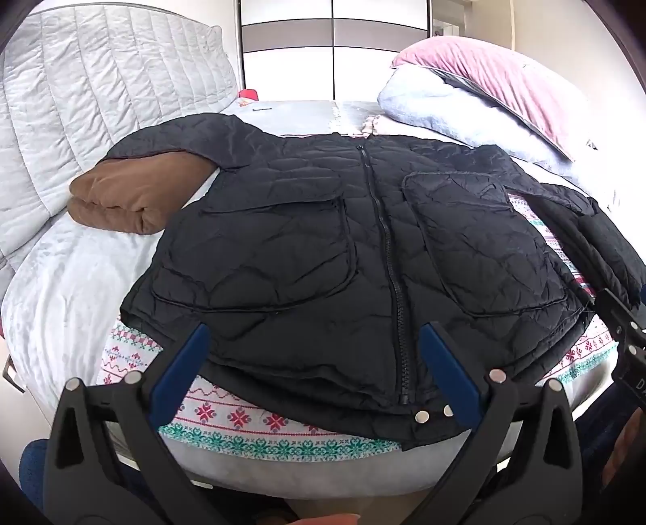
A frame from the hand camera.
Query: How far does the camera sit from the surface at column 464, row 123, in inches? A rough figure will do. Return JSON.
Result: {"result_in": 22}
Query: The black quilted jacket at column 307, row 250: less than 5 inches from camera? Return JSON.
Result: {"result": false}
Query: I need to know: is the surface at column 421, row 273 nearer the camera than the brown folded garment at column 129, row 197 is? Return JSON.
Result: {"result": true}
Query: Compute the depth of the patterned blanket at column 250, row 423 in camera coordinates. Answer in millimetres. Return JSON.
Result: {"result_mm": 158}
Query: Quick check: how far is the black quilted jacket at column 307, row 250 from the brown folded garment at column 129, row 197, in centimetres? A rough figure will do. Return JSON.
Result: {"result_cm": 31}
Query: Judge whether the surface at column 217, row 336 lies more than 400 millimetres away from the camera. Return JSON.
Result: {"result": false}
